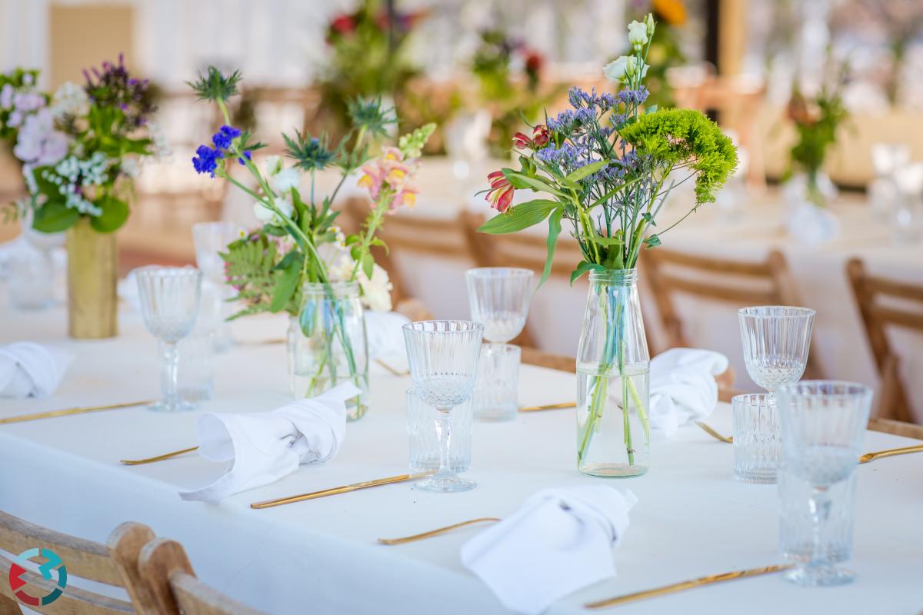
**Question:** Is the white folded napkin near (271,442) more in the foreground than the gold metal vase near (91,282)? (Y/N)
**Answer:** Y

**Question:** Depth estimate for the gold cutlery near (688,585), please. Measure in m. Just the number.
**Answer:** 1.46

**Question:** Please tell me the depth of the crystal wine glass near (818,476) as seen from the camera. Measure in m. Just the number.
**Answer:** 1.47

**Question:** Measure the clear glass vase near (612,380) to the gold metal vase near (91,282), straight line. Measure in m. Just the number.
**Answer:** 0.94

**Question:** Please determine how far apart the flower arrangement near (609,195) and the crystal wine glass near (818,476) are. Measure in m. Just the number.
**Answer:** 0.34

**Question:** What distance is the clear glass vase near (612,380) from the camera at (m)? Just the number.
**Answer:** 1.74

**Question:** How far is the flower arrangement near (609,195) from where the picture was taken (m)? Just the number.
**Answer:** 1.66

